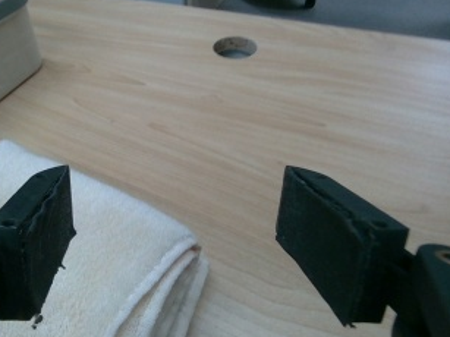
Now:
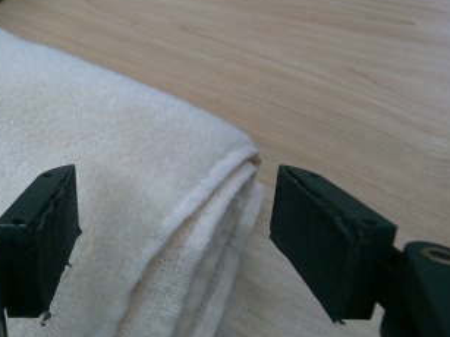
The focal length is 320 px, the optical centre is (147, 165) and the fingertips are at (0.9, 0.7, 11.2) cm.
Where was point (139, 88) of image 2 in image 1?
[114, 195]
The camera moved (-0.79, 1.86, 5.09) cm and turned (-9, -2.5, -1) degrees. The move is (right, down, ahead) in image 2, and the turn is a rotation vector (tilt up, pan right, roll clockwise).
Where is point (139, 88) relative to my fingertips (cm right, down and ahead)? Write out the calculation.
In image 1: (114, 195)
Lens distortion: small
With the camera's turn undone = (114, 195) rotated by (9, 2.5, 1) degrees = (128, 144)
Disparity in y = 144 - 88 = 56 px
Pixels from centre = 144 - 165 = -21 px
Depth = (focal length * move down - pixels from centre * move ahead) / disparity = (320 * 1.86 - (-21) * 5.09) / 56 = (595.2 - (-106.89)) / 56 = 702.09 / 56 = 12.5 cm
Right of the camera = (x - centre x) * depth / focal length = (139 - 147) * 12.5 / 320 = -0.3 cm
Down from the camera = (y - centre y) * depth / focal length = (88 - 165) * 12.5 / 320 = -3.0 cm
From the fingertips = (right, down, depth) - fingertips = (-0.3, -3.0, 12.5) - (0.9, 0.7, 11.2) = (-1.2, -3.7, 1.3) cm
If I closed now, would that point be between the fingertips? no
